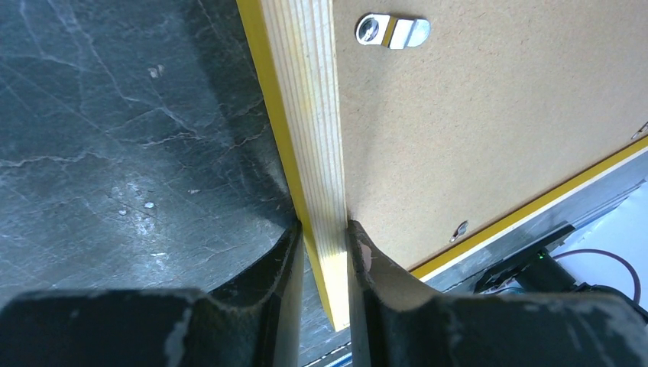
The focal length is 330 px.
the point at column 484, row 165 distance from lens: 19.4 cm.
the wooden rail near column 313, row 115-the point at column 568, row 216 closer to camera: The wooden rail near column 313, row 115.
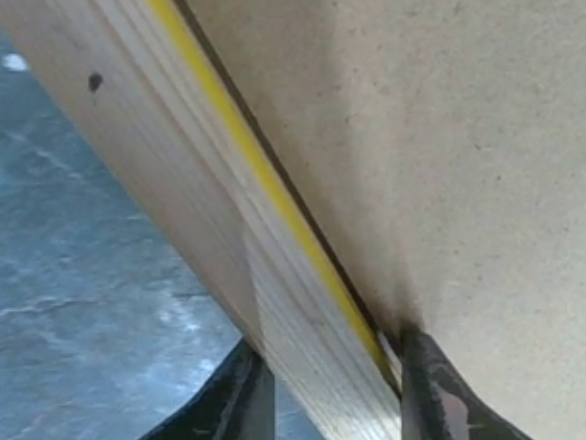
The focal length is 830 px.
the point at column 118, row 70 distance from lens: 10.6 cm.
